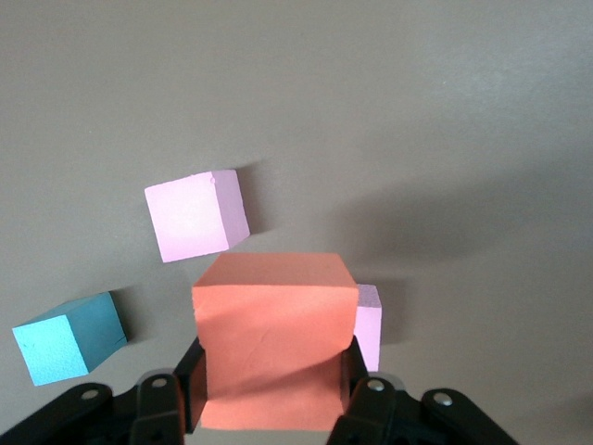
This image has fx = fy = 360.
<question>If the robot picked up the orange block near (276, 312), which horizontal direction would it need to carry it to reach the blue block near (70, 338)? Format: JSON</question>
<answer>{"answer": "left"}</answer>
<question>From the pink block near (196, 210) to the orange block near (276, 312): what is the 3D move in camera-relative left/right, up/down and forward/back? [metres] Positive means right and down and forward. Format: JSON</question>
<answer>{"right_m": 0.073, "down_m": 0.044, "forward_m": -0.152}</answer>
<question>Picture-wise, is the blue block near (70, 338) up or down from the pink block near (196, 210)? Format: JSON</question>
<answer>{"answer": "down"}</answer>
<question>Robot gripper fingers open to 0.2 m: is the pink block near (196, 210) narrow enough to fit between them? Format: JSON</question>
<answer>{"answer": true}</answer>
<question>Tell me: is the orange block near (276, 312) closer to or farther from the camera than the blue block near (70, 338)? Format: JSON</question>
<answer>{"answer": "closer"}</answer>
